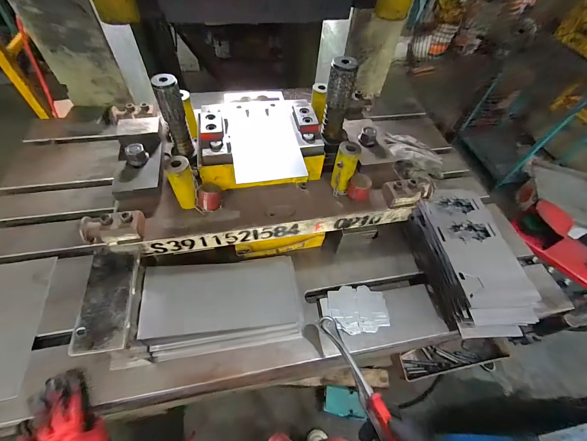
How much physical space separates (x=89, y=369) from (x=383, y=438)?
47.2cm

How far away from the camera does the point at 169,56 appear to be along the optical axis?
1.805 m

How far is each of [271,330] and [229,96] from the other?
19.09 inches

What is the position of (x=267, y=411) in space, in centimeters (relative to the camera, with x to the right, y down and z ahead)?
(-11.1, 82.2, 120.3)

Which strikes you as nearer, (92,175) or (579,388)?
(92,175)

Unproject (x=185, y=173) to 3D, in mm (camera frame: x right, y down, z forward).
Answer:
(-179, -78, 459)

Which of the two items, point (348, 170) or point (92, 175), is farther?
point (92, 175)

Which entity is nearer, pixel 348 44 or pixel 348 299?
pixel 348 299

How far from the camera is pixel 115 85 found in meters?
0.804

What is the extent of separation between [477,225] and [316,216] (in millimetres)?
366

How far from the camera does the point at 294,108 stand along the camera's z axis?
56.5 centimetres

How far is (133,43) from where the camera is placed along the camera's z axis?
91.6 cm

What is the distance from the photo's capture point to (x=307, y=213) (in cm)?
52.8

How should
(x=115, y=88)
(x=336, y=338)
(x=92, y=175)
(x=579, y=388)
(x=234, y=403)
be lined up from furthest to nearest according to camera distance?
(x=579, y=388) → (x=234, y=403) → (x=115, y=88) → (x=92, y=175) → (x=336, y=338)

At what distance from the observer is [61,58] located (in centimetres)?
73.6

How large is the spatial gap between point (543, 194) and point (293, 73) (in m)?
2.039

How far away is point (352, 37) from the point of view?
33.27 inches

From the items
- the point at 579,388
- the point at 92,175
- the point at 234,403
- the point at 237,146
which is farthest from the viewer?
the point at 579,388

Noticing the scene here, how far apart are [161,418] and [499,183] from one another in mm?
2715

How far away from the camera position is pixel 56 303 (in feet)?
1.823

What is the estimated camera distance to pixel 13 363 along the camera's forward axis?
51.1 centimetres

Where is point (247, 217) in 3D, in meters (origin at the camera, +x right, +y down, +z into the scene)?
(-0.086, -0.006, 0.518)

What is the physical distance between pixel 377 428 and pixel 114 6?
58.3 centimetres
